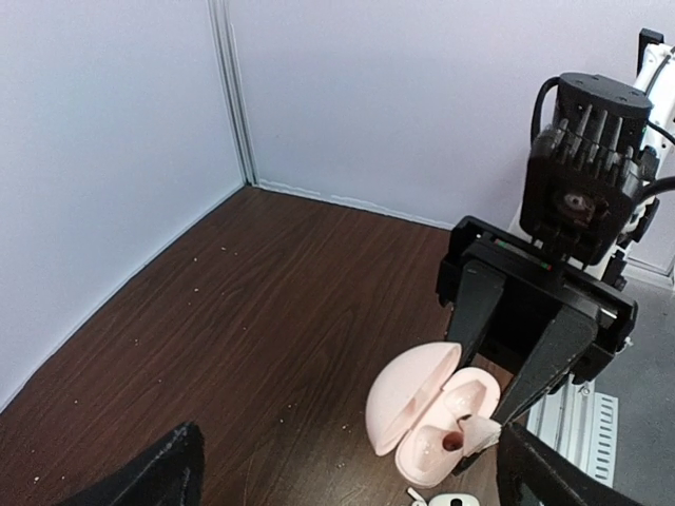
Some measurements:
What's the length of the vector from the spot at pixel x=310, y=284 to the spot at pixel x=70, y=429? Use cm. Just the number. 44.7
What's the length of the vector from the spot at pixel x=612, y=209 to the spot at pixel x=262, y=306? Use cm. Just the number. 51.0
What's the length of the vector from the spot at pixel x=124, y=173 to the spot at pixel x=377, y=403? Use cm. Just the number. 66.4
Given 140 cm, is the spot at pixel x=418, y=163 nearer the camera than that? Yes
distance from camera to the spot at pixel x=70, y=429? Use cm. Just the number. 36.6
